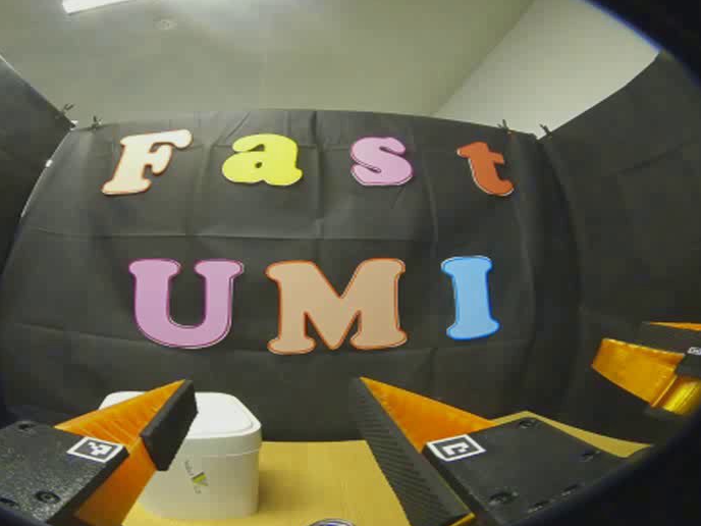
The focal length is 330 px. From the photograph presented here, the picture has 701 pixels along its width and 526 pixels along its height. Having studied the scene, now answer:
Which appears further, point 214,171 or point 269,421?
point 214,171

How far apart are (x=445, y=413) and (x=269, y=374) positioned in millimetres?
687

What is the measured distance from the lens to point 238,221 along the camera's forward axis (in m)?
0.79

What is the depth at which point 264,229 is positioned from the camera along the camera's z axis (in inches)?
31.44

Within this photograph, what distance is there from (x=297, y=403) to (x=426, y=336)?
37.3 centimetres

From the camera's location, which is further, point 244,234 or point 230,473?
point 244,234

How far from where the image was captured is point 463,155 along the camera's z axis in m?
0.92

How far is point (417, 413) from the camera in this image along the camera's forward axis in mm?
113

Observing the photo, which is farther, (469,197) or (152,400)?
(469,197)

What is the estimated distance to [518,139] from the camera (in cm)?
87.6

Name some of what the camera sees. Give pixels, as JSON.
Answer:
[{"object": "tabletop", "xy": [317, 493]}]

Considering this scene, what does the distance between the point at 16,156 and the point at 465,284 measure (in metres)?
1.36

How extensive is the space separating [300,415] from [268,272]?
42.0 centimetres

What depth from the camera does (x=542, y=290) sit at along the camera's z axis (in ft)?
2.43

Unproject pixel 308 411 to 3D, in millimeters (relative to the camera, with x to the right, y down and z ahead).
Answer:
(-86, 421, 721)

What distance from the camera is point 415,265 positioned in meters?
0.85

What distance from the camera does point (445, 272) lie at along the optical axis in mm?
835

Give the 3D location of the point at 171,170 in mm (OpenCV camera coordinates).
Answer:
(-510, -310, 793)
